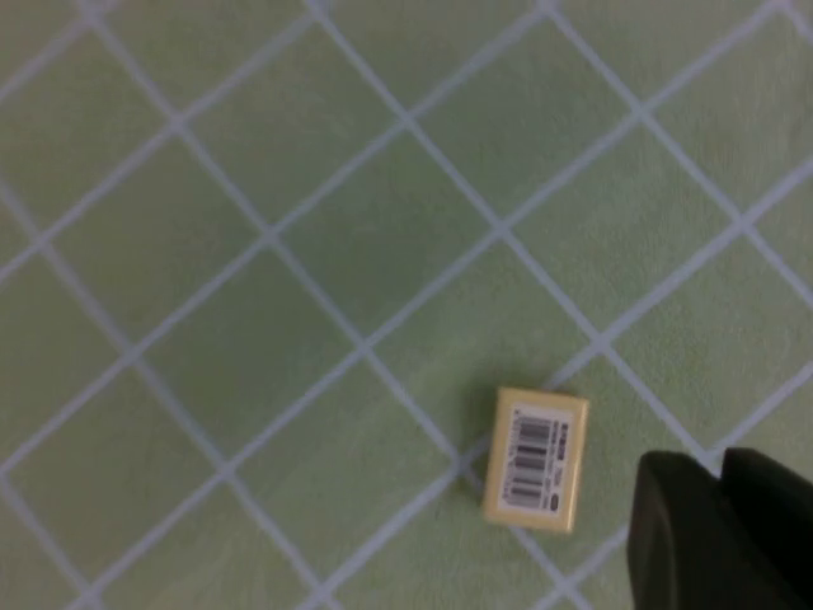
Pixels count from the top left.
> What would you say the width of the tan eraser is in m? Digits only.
0.023
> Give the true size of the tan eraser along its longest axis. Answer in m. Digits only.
0.034
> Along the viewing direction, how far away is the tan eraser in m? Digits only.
0.198
